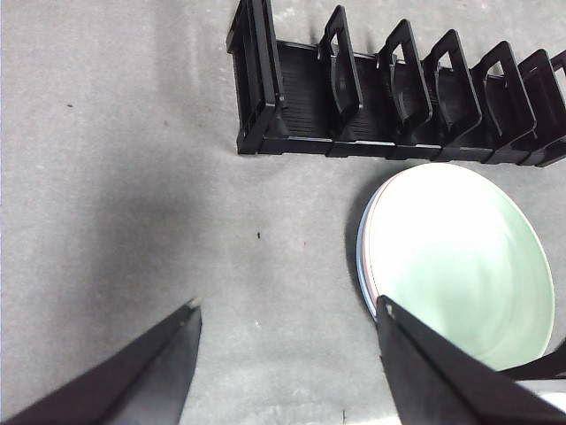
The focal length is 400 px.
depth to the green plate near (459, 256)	41.0 centimeters
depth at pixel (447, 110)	45.3 centimeters
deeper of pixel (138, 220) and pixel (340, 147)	pixel (340, 147)
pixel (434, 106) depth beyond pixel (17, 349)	18.1 centimeters
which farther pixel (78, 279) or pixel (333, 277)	pixel (333, 277)
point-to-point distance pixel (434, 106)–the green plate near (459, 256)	16.2 centimeters
